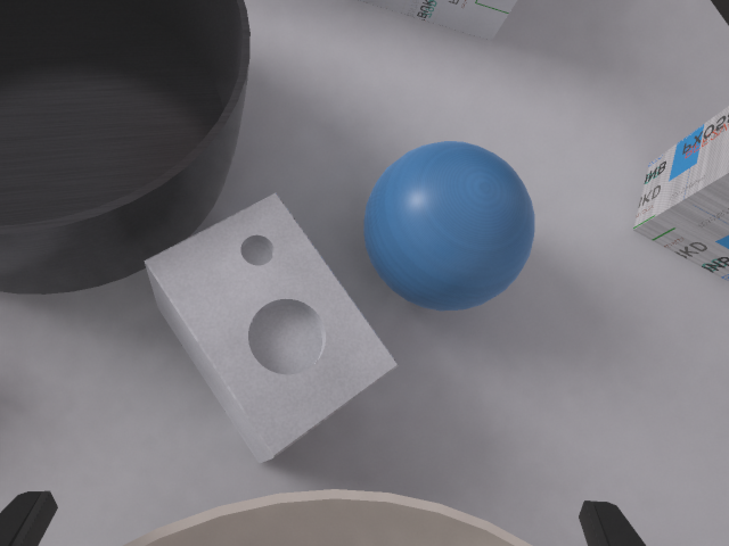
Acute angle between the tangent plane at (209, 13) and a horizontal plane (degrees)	87
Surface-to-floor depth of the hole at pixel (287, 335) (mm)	5
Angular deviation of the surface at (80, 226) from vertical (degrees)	1
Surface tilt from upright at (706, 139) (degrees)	0
